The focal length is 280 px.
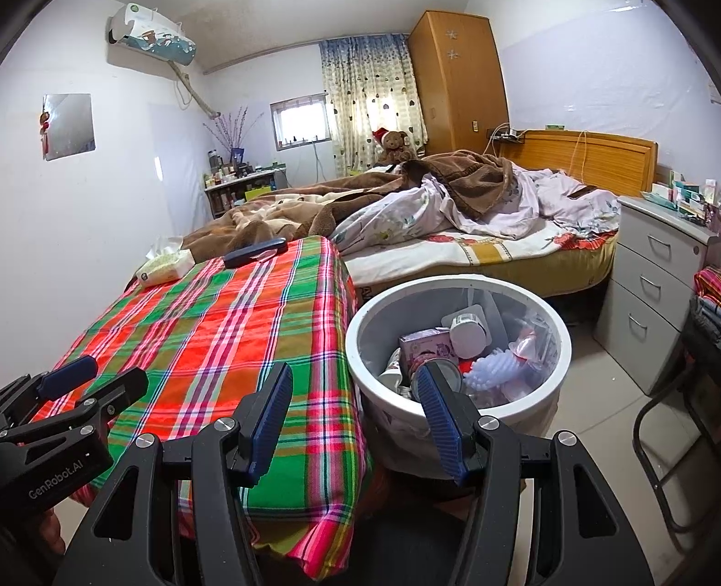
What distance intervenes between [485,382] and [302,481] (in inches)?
7.21

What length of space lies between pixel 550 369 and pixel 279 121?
10.032 ft

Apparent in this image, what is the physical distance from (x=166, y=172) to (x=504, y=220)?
2224 mm

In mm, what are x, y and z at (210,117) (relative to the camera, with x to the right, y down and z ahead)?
(-1550, -1854, 2242)

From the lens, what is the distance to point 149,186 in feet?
4.742

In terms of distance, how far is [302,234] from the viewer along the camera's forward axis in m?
0.762

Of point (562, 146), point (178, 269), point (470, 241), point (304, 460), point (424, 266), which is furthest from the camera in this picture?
point (562, 146)

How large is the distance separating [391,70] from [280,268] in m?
2.747

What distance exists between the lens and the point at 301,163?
8.621ft

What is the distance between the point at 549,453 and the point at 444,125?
2427 millimetres

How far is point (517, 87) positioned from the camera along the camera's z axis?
1480 mm

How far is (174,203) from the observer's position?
5.782ft

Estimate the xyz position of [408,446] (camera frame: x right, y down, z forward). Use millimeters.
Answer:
(42, 130, 214)

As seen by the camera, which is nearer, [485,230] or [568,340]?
[568,340]

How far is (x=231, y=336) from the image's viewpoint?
1.093 ft

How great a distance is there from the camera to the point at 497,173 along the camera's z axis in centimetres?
100.1

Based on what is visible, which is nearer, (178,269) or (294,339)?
(294,339)

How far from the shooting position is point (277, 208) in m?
1.119

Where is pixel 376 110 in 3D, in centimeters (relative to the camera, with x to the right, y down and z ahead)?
(17.0, -181.0, 238.8)

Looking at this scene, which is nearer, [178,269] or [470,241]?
[178,269]

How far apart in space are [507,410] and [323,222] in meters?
0.697

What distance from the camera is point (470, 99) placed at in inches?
67.03

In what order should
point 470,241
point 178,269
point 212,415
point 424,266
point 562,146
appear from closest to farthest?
point 212,415 → point 178,269 → point 424,266 → point 470,241 → point 562,146
